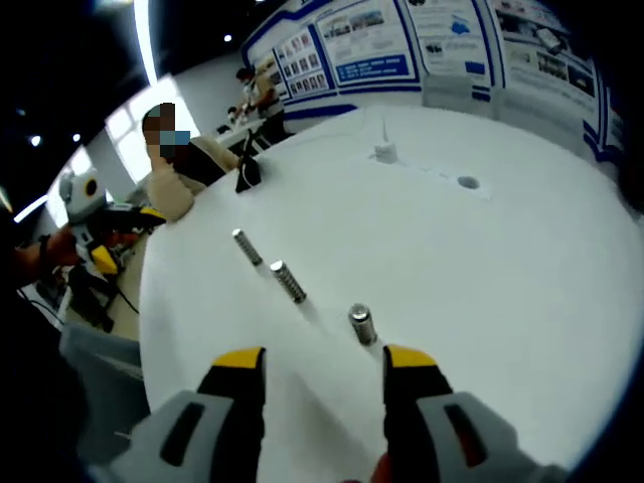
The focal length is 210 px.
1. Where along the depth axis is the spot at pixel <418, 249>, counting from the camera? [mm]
225 mm
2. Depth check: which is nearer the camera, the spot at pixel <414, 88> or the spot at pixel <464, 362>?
The spot at pixel <464, 362>
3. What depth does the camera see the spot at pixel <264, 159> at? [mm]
631 mm
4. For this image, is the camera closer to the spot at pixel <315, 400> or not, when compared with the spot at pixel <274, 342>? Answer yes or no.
Yes
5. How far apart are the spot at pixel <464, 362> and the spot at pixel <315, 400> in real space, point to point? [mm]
129 mm
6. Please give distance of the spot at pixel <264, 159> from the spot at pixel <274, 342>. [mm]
604 mm
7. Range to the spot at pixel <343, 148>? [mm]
497 mm
